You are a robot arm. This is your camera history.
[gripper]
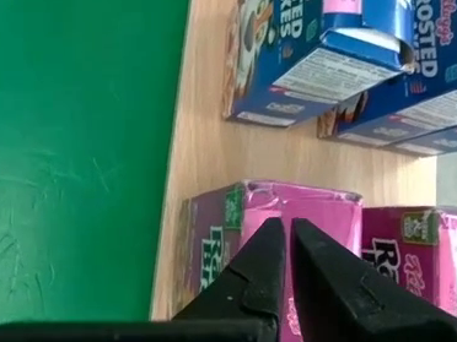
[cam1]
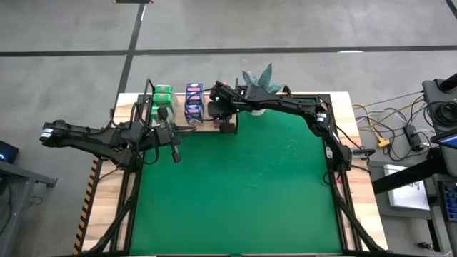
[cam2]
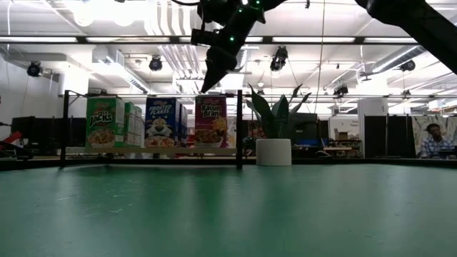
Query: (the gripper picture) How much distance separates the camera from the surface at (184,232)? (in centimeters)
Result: 22.2 centimetres.
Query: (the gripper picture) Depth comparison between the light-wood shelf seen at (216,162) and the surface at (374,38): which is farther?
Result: The light-wood shelf seen at (216,162).
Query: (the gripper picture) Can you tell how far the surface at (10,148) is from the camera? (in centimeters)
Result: 25.0 centimetres.
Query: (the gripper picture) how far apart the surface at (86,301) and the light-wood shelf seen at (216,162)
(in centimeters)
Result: 11.8 centimetres.
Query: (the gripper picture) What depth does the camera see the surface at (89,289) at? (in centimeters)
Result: 25.2 centimetres.
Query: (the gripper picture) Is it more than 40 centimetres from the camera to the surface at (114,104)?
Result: No.
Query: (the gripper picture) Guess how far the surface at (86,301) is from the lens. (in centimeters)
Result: 25.1 centimetres.
